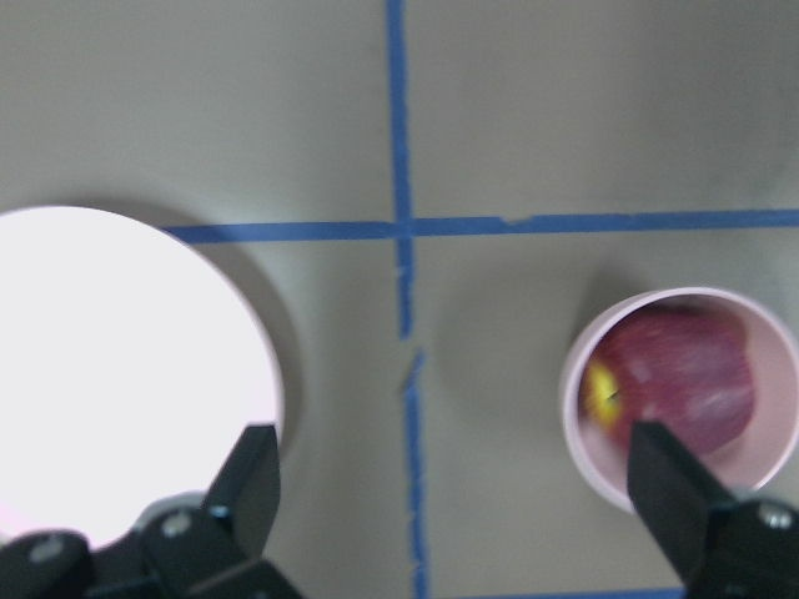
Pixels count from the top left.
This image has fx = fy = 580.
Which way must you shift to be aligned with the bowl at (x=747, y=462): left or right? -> right
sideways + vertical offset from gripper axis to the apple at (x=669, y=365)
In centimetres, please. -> 11.5 centimetres to the right; 2.2 centimetres down
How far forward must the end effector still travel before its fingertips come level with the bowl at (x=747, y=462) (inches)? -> about 5.3 inches
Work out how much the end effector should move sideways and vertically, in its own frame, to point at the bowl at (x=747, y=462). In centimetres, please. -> 16.1 centimetres to the right; 7.6 centimetres down
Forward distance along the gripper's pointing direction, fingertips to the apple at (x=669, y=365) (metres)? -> about 0.131 metres
